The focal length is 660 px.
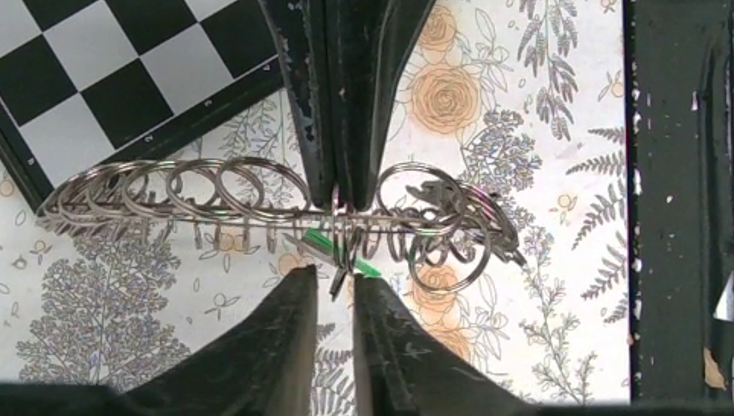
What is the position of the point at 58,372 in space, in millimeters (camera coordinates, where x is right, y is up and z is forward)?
(-165, -88, 342)

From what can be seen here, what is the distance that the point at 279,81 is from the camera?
1.131 feet

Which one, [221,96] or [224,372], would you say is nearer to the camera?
[224,372]

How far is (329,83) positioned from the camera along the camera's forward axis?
11.8 cm

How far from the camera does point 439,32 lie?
1.232 feet

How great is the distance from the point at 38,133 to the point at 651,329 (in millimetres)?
355

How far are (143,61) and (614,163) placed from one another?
269 millimetres

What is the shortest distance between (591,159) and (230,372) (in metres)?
0.337

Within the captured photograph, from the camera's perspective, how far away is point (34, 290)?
34.2cm

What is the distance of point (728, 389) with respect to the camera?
39.0 cm

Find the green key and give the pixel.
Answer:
(322, 238)

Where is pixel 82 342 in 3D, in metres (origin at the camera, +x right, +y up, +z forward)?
(-0.153, -0.072, 0.344)

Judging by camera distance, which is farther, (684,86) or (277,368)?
(684,86)

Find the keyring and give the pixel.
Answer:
[149,197]

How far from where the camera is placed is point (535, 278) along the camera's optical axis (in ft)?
1.242

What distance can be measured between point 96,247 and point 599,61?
0.304 metres

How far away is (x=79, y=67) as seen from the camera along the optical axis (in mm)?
329

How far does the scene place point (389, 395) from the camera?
80 millimetres

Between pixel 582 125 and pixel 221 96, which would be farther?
pixel 582 125
